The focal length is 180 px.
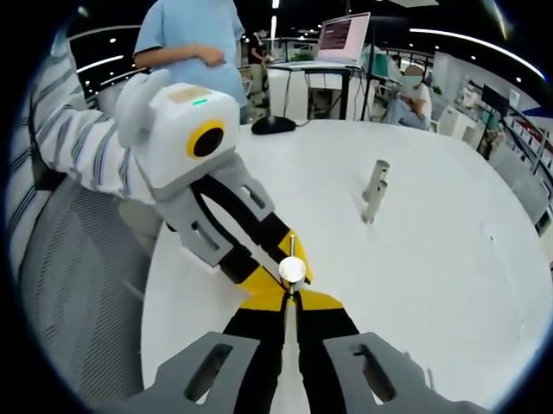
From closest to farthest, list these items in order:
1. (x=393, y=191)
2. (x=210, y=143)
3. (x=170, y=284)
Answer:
1. (x=210, y=143)
2. (x=170, y=284)
3. (x=393, y=191)

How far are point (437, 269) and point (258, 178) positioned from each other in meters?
0.302

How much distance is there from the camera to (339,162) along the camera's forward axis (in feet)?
1.064

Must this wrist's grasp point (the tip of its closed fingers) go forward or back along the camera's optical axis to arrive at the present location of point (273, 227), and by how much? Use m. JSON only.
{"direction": "forward", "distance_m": 0.021}

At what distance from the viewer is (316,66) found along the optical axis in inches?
16.66

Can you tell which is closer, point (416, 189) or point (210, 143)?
point (210, 143)

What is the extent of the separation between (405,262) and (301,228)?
0.140m

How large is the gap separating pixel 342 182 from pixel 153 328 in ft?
1.098

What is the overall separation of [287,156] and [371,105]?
6.280ft

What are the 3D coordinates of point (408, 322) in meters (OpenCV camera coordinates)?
(0.129, 0.118, 0.133)

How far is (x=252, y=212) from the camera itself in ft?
0.469

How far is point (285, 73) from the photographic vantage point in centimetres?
157.4

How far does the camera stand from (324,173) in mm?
300

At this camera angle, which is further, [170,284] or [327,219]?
[327,219]

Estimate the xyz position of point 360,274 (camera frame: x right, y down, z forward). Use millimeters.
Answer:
(81, 70, 179)

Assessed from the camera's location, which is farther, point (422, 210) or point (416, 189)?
point (416, 189)

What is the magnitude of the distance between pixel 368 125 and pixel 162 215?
0.561 meters

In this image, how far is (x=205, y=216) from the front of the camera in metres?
0.121

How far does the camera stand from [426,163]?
0.341 meters

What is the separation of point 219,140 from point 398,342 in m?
0.235

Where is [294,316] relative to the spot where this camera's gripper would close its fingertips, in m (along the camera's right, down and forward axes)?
(0.004, 0.036, 0.023)

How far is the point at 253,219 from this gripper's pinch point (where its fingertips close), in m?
0.065

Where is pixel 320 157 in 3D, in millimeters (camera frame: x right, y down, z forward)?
(67, -101, 336)

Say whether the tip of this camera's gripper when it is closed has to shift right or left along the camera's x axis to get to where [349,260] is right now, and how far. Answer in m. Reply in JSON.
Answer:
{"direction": "right", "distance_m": 0.067}

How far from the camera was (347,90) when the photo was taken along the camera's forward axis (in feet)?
2.195

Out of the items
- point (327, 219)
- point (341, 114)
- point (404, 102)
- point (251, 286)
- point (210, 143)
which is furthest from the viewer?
point (404, 102)

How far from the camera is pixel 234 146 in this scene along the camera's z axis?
12.6 centimetres
